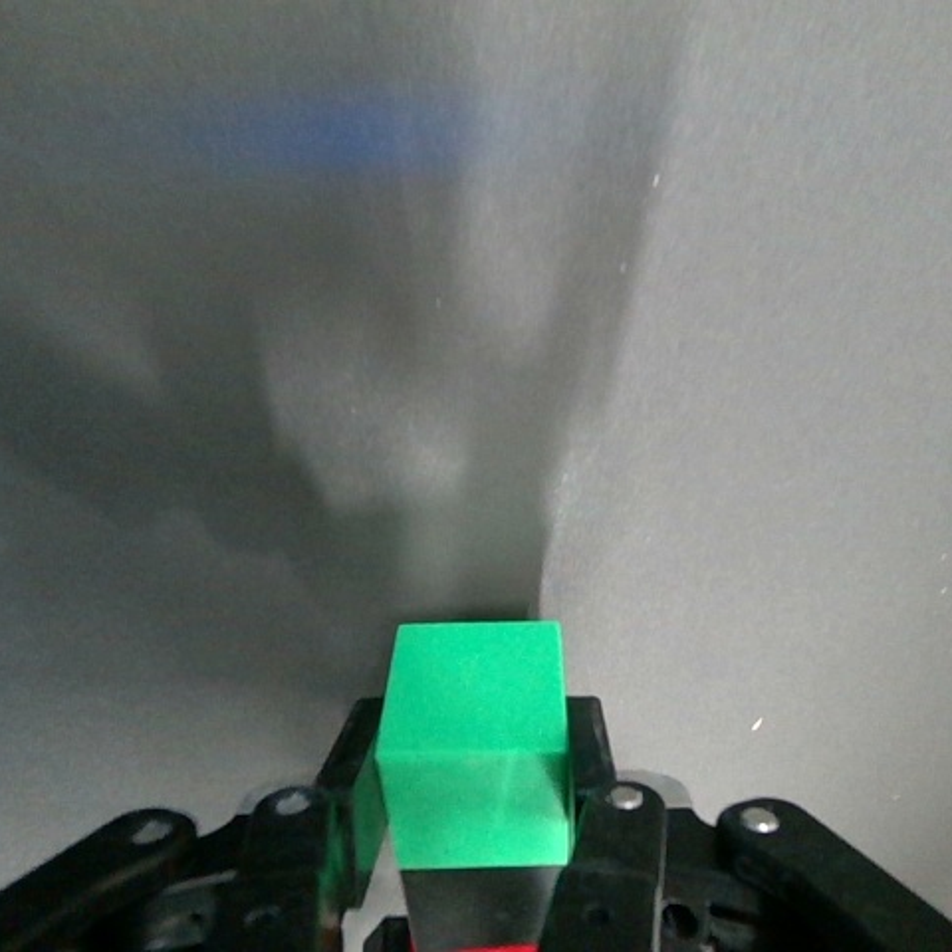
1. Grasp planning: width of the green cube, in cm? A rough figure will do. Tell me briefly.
Something like 3 centimetres.
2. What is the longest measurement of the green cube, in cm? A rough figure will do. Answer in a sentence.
I'd put the green cube at 5 centimetres.
